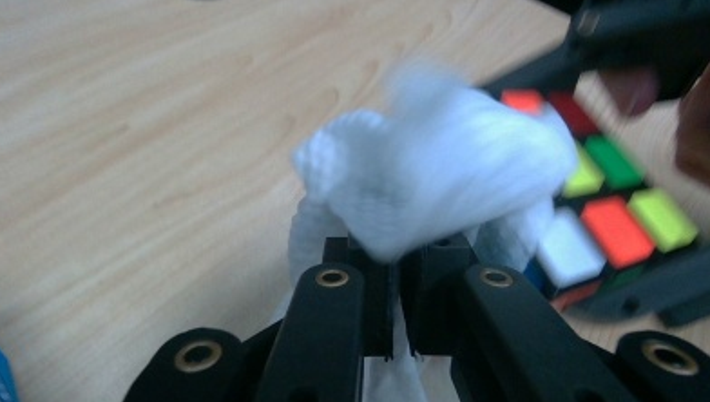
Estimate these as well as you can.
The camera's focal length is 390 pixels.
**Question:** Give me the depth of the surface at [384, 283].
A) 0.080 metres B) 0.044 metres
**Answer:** A) 0.080 metres

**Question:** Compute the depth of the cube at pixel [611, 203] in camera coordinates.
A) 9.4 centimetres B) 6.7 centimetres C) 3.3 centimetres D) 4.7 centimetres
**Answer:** A) 9.4 centimetres

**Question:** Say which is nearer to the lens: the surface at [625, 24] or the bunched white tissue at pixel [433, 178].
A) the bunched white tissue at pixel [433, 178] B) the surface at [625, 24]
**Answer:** A) the bunched white tissue at pixel [433, 178]

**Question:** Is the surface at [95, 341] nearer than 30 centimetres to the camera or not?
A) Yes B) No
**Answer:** A) Yes

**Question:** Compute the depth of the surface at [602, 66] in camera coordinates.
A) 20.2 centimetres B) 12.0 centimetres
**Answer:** B) 12.0 centimetres

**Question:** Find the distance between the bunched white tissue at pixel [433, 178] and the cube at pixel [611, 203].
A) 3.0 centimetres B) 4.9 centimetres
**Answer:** B) 4.9 centimetres

